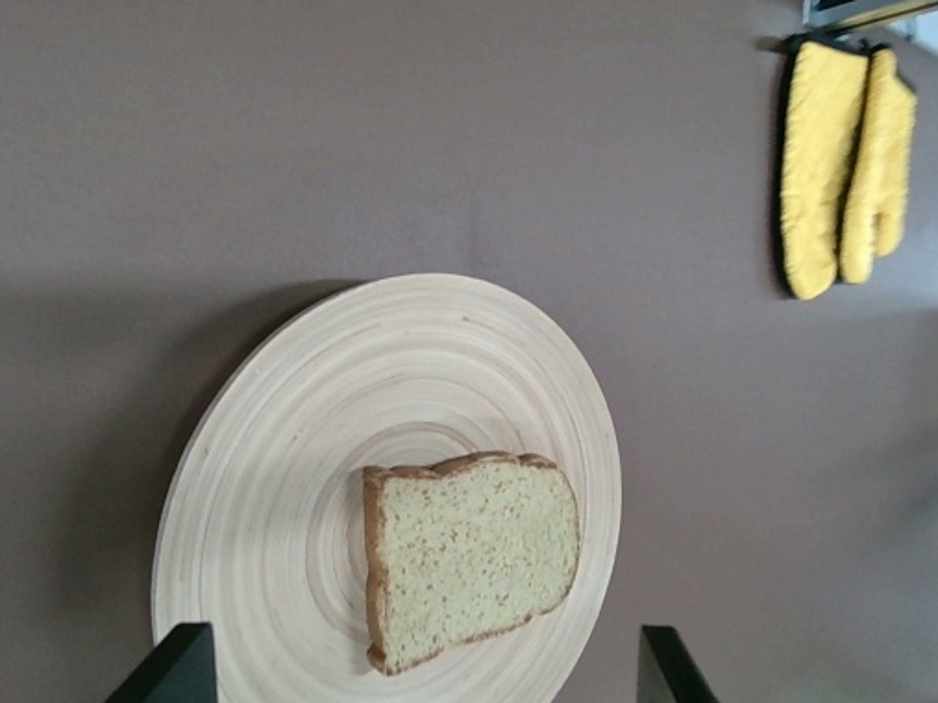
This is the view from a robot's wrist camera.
Q: What's the planar correction from the current tool axis to the plate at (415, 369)?
a) right: 2.2 cm / up: 5.6 cm
b) left: 2.2 cm / down: 5.6 cm
c) right: 2.2 cm / down: 5.6 cm
d) left: 2.2 cm / up: 5.6 cm
A: d
Q: What is the remaining forward travel for the fingers to reach the plate?
a) 13.0 cm
b) 24.4 cm
A: b
